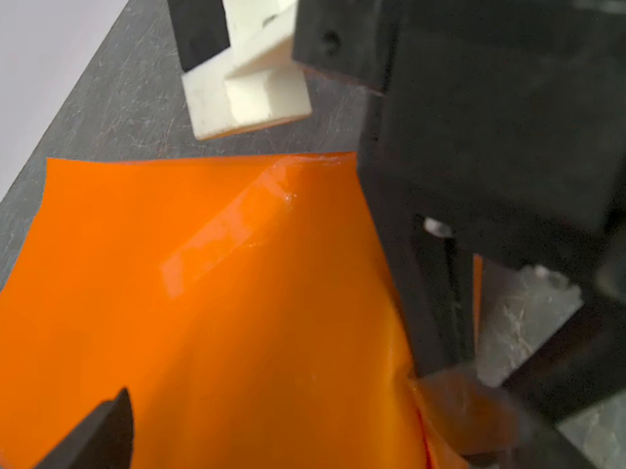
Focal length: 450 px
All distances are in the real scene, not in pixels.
point-to-point distance pixel <53, 276>–pixel <115, 132>: 21.1cm
pixel <243, 384> observed depth: 14.4cm
depth at pixel <73, 293>: 20.1cm
estimated depth of pixel <298, 235>: 15.2cm
greater camera distance (pixel <148, 453>, pixel <53, 276>): pixel <53, 276>
